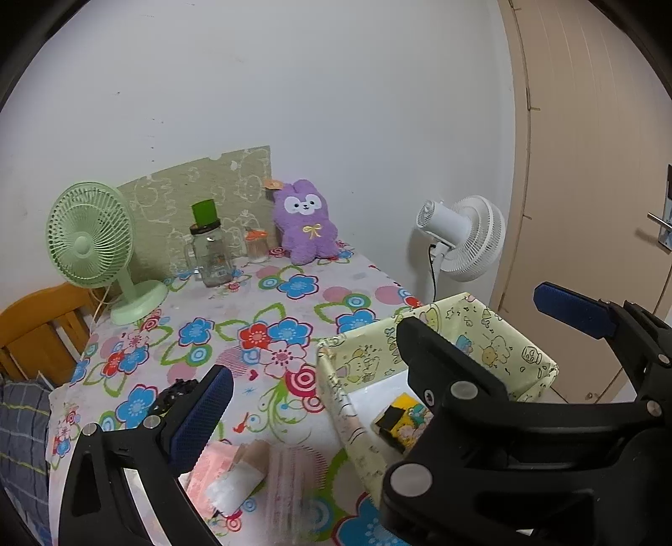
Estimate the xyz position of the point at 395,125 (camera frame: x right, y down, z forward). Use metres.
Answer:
(0.170, -0.508, 0.652)

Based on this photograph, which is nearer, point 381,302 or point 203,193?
point 381,302

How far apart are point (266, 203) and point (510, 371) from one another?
64.0 cm

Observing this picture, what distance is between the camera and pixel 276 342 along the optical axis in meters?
0.38

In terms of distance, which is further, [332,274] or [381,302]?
[332,274]

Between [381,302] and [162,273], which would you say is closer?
[381,302]

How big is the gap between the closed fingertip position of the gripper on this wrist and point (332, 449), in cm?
16.5

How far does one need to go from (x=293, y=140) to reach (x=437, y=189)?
21.00 inches

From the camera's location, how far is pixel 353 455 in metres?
0.17

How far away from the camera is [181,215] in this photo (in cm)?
54.9

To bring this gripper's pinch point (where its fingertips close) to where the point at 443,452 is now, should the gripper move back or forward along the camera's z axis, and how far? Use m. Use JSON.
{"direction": "back", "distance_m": 0.089}

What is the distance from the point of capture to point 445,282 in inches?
43.50

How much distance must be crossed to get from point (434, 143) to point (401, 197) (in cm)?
23.7

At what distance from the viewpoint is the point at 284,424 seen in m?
0.26

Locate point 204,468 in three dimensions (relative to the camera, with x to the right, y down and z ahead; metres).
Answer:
(-0.141, 0.183, 0.199)

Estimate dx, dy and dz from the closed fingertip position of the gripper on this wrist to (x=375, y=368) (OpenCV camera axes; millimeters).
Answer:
(40, 47, 142)

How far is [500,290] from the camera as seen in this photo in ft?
3.85

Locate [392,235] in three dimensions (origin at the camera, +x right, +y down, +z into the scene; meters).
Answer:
(0.182, -0.197, 0.847)

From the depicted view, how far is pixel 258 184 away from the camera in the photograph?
601 millimetres

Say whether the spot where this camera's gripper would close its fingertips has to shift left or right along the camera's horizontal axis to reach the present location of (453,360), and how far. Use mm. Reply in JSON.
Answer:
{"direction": "right", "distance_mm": 33}

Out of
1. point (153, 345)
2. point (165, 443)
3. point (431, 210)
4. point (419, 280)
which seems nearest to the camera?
point (165, 443)

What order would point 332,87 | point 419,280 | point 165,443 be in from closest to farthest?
point 165,443
point 332,87
point 419,280

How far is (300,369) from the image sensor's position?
1.091 feet

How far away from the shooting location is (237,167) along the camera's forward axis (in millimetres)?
556

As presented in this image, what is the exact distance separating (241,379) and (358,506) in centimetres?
22.1

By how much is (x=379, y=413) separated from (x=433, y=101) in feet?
2.96

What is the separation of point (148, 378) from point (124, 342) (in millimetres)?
149
